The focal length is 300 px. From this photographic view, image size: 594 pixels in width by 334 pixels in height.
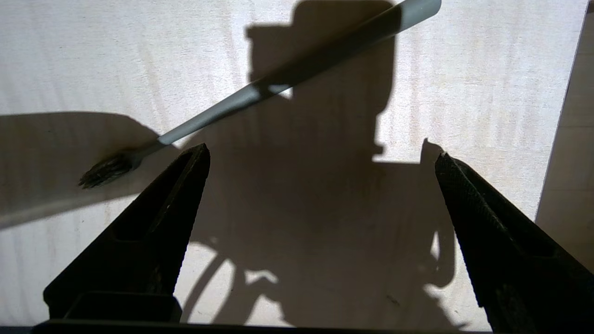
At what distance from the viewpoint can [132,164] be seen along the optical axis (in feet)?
0.472

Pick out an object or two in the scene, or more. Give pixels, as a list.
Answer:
- toothbrush (223,109)
